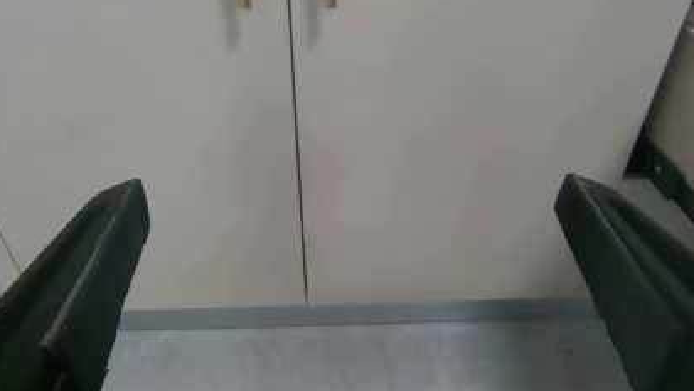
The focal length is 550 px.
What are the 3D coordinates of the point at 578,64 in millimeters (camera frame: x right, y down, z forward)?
(232, -131, 580)

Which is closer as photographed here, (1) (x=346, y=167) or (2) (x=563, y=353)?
(1) (x=346, y=167)

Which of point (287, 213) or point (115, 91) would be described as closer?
point (115, 91)

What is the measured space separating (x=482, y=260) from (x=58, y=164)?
1.767 feet

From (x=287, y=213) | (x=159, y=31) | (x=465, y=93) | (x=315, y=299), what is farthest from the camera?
(x=315, y=299)

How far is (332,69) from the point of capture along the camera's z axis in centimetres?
56.1

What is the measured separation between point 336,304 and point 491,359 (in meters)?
0.263

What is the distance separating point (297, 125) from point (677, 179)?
1.317 feet

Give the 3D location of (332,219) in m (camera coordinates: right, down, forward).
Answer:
(-0.020, 0.030, 0.688)

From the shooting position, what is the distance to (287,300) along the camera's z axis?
777 millimetres

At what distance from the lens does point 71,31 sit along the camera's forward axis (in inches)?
20.15

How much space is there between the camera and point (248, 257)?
2.354 feet

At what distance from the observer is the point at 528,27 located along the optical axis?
551 mm

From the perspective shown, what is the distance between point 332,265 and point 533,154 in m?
0.285

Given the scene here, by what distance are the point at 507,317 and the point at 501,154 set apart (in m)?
0.369

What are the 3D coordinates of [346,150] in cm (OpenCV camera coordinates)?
(-0.3, -5.0, 62.5)

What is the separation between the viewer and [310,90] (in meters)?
0.573

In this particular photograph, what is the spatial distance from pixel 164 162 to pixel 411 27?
30.2cm

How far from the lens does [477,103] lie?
0.600 meters

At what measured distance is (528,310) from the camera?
90.5cm

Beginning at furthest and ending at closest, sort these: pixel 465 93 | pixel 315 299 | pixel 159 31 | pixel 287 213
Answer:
pixel 315 299 → pixel 287 213 → pixel 465 93 → pixel 159 31

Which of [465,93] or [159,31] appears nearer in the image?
[159,31]

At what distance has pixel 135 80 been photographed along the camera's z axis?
21.60 inches
